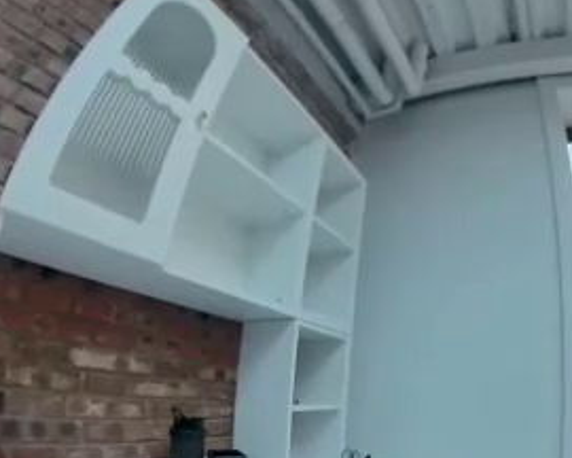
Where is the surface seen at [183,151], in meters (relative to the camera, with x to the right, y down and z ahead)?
(-0.210, -0.160, 0.721)

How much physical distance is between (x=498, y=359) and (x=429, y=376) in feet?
0.95

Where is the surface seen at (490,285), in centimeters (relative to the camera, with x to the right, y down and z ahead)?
(78.6, 18.0, 108.1)

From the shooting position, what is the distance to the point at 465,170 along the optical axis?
1.42 metres

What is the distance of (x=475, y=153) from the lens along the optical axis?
4.695ft

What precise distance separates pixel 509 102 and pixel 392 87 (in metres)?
0.61

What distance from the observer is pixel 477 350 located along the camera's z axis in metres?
0.99

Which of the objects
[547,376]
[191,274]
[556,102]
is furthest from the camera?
[556,102]

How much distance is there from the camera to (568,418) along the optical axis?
25.94 inches

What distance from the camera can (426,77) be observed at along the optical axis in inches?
68.87

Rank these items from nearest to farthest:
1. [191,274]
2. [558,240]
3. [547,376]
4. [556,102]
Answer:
1. [191,274]
2. [547,376]
3. [558,240]
4. [556,102]

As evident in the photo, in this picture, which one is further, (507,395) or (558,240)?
(558,240)

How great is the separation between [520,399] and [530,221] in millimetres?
749

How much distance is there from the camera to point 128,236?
23.55 inches

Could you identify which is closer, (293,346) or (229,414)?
(293,346)

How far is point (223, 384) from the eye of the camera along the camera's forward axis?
100.9 centimetres

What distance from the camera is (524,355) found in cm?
87.0

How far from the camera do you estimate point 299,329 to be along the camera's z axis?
3.147ft

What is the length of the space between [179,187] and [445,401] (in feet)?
3.60

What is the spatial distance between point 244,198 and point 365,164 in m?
1.03

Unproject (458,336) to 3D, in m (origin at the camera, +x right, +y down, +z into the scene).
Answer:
(0.651, 0.388, 1.063)

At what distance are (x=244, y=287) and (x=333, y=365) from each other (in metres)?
0.40
